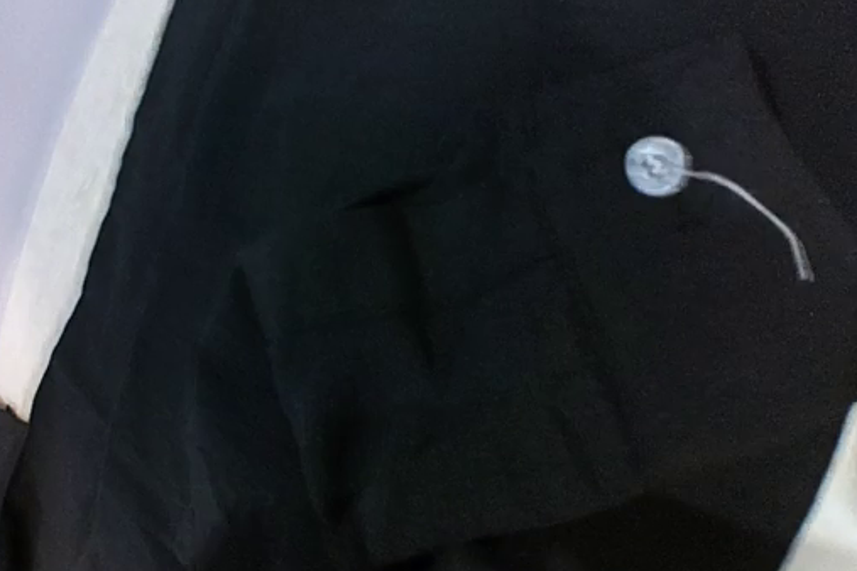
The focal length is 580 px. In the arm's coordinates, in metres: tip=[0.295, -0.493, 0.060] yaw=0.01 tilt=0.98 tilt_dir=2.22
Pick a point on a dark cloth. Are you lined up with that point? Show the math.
Dark cloth: at (396, 379)
Spot straight below the gripper: (490, 491)
Gap right in the image ≈ -0.002 m
Gap up in the image ≈ 0.027 m
Image right, in the arm's axes = (cos(yaw), sin(yaw)) = (cos(0.01), sin(0.01)) = (1.000, 0.010)
Image up, in the arm's axes = (-sin(yaw), cos(yaw)) = (-0.010, 1.000)
Move = gap right * image right + gap up * image up = -0.002 * (1.000, 0.010) + 0.027 * (-0.010, 1.000) = (-0.002, 0.027) m
Goal = tip + move = (0.295, -0.493) + (-0.002, 0.027) = (0.293, -0.466) m
Distance to move = sqrt((-0.002)^2 + 0.027^2) = 0.027 m
Lined up (within 0.02 m)? 0.027 >= 0.02, so no
